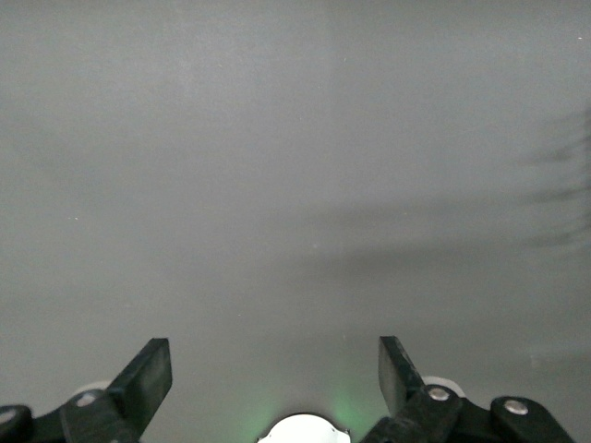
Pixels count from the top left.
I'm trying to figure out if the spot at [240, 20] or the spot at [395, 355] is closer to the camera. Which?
The spot at [395, 355]

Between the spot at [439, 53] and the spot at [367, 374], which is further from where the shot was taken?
The spot at [367, 374]

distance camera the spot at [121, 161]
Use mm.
553 mm

